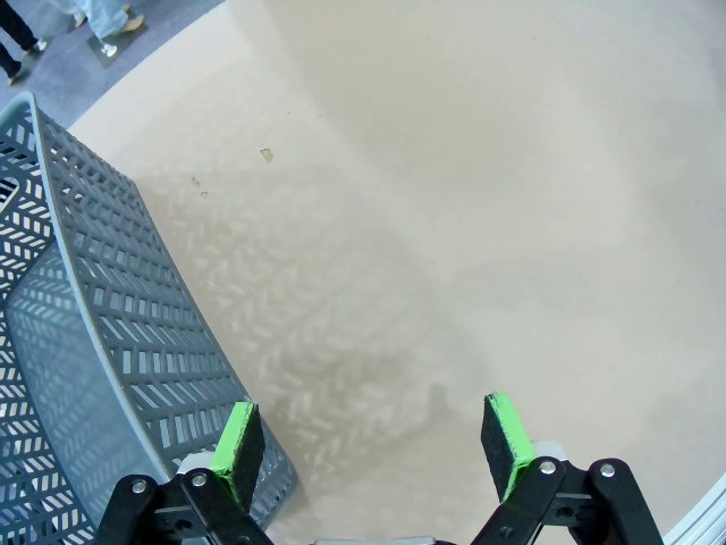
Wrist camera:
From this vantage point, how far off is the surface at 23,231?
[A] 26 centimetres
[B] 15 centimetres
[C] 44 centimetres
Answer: A
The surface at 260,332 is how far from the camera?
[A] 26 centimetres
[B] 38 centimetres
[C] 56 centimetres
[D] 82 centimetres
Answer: A
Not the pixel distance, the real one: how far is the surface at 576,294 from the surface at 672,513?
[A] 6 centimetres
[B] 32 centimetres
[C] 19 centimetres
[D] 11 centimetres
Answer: C
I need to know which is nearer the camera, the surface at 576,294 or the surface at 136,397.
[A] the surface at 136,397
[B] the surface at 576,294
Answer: A
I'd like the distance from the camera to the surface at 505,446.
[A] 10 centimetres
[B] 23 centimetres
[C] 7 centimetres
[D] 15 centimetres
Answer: A
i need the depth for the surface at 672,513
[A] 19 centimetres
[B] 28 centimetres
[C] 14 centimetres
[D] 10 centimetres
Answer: A
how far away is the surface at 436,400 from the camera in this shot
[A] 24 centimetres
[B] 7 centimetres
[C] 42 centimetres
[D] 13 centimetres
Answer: A
